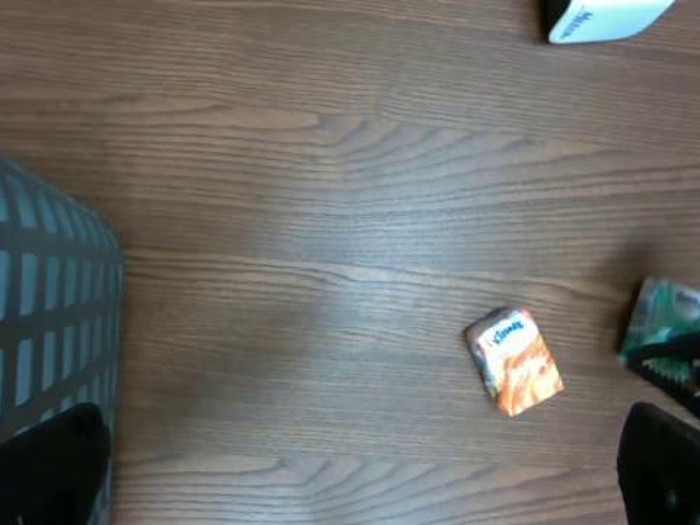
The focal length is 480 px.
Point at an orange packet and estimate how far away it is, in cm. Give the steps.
Location: (516, 365)
Edge pixels: (490, 312), (534, 404)
Apparent span = √((534 - 490)² + (404 - 312)²) = 102 px
Physical span ≈ 8.0 cm
Depth = focal length × physical span / apparent span = 480 × 8.0 / 102 = 37.6 cm
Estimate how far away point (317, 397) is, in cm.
39.2
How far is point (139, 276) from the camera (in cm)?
38.0
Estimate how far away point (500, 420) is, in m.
0.41
